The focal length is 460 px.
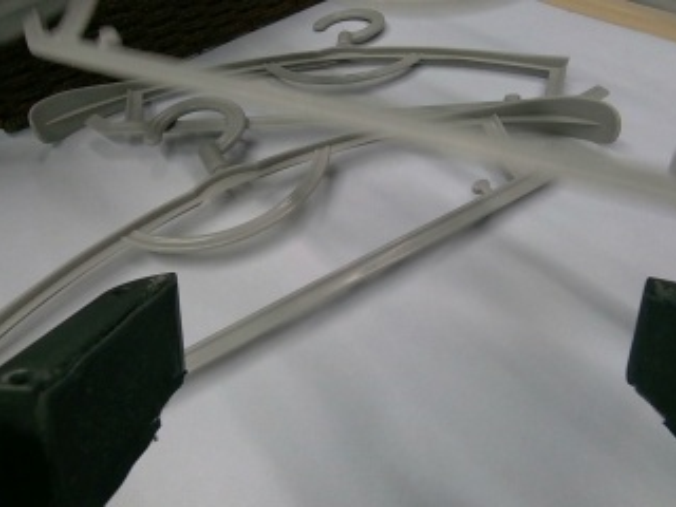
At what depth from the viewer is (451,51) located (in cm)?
34.3

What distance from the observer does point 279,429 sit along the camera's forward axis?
185mm

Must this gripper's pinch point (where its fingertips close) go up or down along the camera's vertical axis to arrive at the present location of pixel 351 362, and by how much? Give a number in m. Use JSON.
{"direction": "down", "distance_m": 0.041}

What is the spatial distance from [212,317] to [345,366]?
7.0cm

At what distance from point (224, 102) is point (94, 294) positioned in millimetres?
145

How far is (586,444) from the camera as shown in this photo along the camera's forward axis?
166 millimetres

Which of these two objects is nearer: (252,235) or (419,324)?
(419,324)

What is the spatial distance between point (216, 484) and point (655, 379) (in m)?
0.153

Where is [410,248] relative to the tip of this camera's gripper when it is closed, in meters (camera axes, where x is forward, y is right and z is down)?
(0.112, 0.022, -0.009)

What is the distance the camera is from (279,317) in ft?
0.689

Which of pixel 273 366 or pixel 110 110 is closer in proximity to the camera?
pixel 273 366

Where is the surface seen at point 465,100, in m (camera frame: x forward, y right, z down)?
(0.313, 0.089, -0.106)

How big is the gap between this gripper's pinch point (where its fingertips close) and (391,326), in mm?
101

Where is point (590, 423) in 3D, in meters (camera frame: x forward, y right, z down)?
(0.171, 0.097, 0.065)

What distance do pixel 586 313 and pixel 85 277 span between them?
25.0 cm

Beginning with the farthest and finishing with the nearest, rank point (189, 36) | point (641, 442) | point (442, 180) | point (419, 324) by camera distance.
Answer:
1. point (189, 36)
2. point (442, 180)
3. point (419, 324)
4. point (641, 442)

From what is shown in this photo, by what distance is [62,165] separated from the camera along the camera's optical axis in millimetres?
314

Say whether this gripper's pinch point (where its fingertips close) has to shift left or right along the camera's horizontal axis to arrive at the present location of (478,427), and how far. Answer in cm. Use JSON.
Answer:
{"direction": "right", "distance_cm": 4.1}

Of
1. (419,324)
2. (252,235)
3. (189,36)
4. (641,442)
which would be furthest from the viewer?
(189,36)

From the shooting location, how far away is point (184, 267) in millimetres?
246

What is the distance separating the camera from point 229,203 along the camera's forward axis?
0.273 meters

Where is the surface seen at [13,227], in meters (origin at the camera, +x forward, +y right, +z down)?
(0.281, -0.193, -0.016)

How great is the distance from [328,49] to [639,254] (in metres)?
0.265

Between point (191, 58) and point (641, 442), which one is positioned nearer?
point (641, 442)

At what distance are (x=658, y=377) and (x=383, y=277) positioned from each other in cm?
15.1

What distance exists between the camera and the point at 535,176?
0.249 m

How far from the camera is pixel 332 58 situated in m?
0.359
